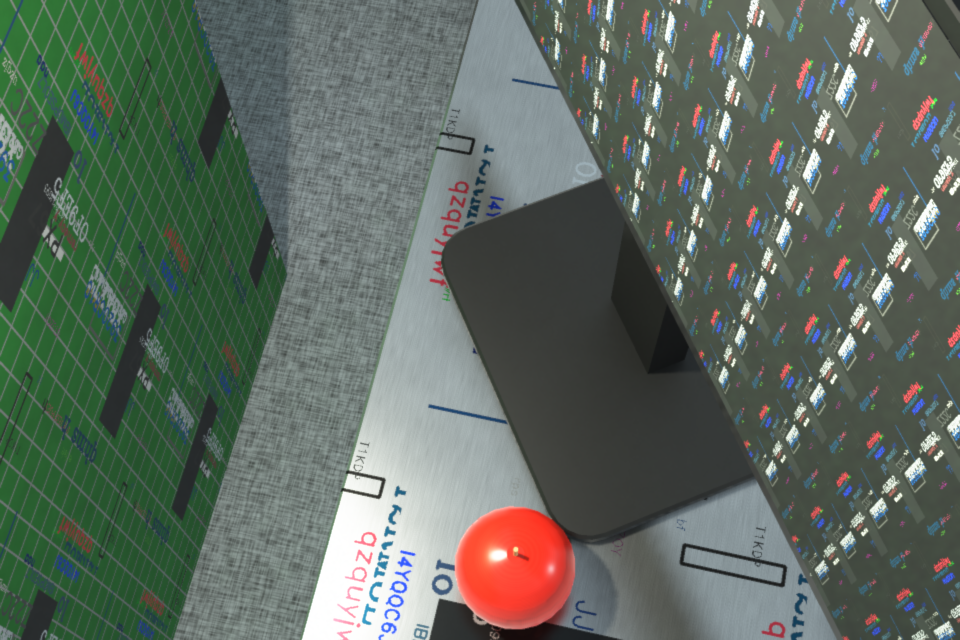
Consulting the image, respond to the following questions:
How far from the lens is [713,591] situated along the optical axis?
791 mm

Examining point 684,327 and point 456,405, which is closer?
point 684,327

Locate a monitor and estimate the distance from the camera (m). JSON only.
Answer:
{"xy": [765, 278], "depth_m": 0.550}

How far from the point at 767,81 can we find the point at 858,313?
8.7cm

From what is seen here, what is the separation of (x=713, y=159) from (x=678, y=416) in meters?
0.29

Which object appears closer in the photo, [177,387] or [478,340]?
[478,340]

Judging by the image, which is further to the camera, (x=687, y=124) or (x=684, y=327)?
(x=684, y=327)

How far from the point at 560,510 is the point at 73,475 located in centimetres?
53.3

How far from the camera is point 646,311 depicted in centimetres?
78.4

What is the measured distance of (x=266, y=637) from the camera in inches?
61.57

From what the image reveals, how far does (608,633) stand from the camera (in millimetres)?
782

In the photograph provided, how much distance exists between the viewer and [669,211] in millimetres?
640

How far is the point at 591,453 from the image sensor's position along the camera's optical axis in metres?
0.81

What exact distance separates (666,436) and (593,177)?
18.7cm

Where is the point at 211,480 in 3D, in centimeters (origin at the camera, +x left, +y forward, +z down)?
(31.3, 158.9, 18.7)

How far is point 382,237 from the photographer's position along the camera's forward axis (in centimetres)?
176.6

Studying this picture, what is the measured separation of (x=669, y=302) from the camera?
0.70 m

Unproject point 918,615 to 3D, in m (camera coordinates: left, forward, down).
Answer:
(-0.168, 0.523, 0.113)
